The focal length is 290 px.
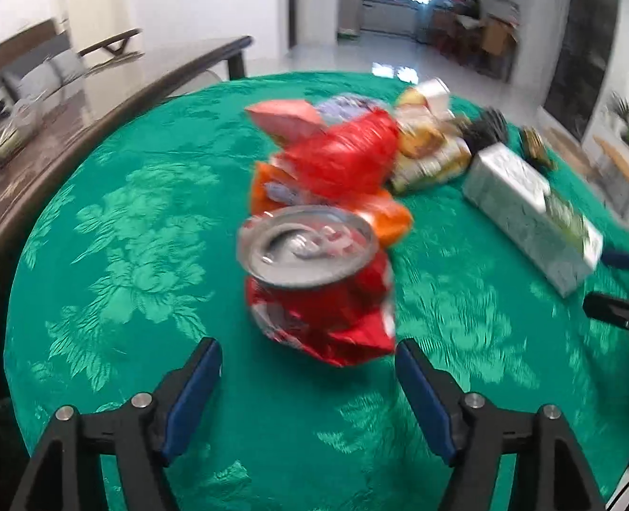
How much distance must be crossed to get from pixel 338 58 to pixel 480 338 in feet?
9.534

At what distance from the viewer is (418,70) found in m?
2.292

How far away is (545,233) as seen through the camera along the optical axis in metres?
0.152

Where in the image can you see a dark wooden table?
(4, 162)

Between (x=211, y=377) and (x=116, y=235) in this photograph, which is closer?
(x=211, y=377)

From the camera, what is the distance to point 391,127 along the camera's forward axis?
0.539 feet

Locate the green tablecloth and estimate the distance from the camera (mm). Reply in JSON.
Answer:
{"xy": [122, 228], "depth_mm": 185}

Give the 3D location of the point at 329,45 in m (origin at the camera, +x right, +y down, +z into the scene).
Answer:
(0.198, -2.525, 2.829)

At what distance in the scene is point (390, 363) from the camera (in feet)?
0.427

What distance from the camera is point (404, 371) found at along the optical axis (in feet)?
0.334

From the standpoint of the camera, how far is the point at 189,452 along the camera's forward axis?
9.9 cm

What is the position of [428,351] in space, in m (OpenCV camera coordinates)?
(0.058, 0.048, 0.133)

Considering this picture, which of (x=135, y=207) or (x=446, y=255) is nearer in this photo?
(x=446, y=255)

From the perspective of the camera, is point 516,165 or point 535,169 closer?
point 516,165

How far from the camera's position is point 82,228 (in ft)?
0.609

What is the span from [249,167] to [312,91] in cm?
21.4

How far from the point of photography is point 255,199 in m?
0.170

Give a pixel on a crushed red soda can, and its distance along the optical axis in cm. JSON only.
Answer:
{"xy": [317, 285], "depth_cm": 9.2}

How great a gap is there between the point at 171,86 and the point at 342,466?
1.902 feet

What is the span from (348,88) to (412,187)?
0.265 metres
